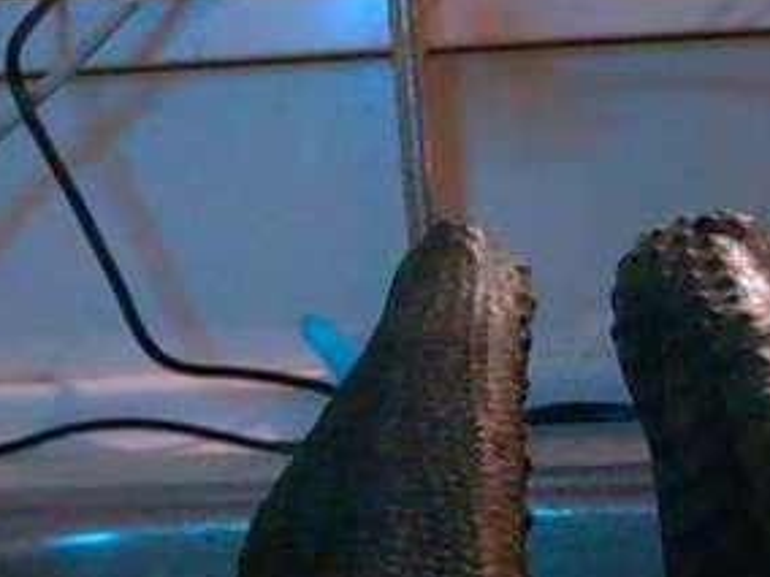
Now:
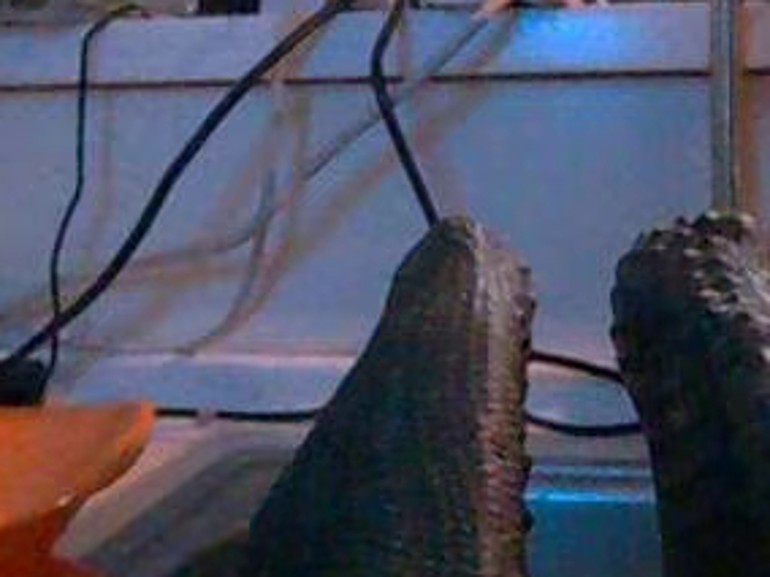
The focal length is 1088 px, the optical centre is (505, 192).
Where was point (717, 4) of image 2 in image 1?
out of view
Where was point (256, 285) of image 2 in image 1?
out of view
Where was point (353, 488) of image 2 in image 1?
on the gripper
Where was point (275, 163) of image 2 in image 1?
out of view
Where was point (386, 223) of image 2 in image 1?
[62, 235]
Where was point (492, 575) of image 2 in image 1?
on the gripper
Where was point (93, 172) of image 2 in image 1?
out of view
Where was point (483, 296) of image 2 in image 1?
on the gripper
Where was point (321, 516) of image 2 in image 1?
on the gripper
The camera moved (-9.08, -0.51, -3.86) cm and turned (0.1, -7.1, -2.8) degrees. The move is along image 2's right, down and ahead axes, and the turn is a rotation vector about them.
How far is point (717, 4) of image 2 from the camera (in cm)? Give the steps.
In image 1: out of view, so can't triangulate
Depth by eye: about 52.7 cm
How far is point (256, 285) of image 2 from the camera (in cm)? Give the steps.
In image 1: out of view, so can't triangulate
Depth by eye: about 64.2 cm
